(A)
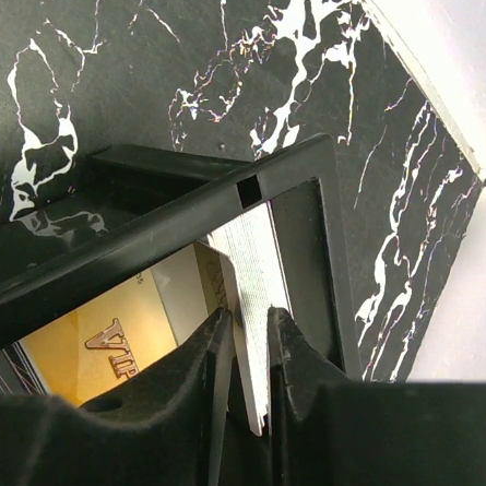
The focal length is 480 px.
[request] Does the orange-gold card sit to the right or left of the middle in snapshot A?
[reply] left
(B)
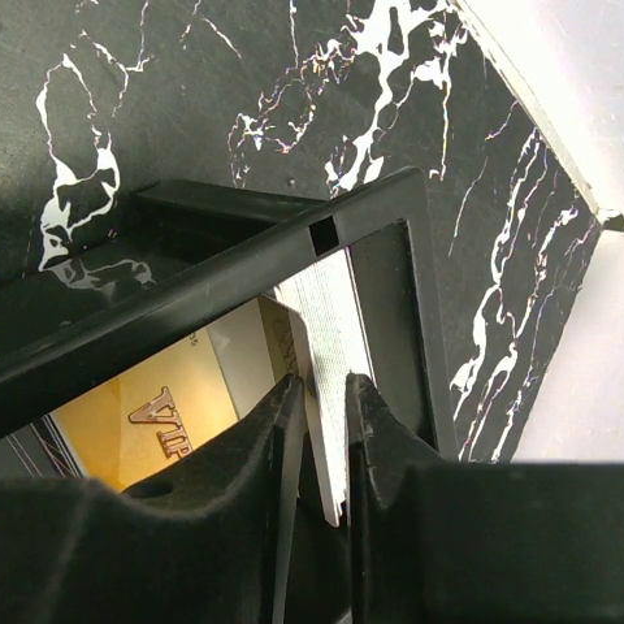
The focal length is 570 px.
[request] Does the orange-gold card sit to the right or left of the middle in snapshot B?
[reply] left
